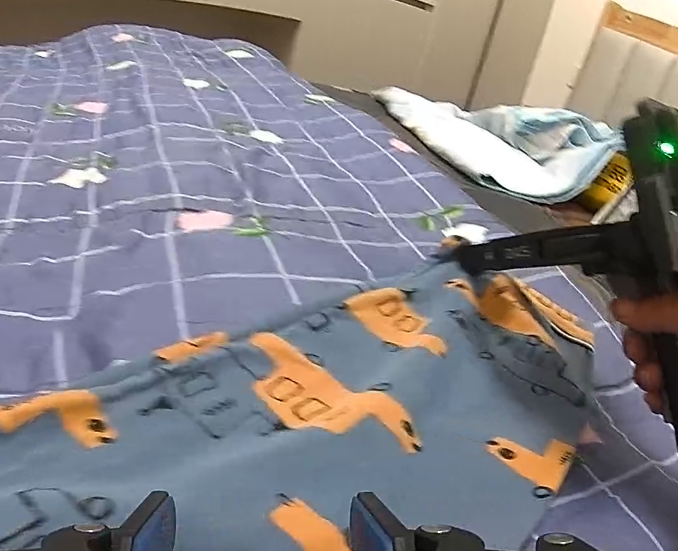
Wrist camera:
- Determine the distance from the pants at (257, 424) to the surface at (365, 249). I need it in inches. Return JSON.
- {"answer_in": 8.9}
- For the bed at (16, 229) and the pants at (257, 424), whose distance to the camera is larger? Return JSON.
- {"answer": "bed"}
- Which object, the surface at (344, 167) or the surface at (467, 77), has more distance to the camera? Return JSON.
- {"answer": "surface at (467, 77)"}
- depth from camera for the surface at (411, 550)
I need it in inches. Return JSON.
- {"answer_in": 3.8}
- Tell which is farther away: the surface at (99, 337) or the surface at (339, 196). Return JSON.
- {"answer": "surface at (339, 196)"}
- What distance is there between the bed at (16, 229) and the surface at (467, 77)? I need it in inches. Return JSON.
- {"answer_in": 80.0}
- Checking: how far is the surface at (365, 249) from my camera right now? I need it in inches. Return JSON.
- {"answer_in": 17.1}
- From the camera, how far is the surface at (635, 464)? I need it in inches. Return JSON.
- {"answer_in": 11.5}
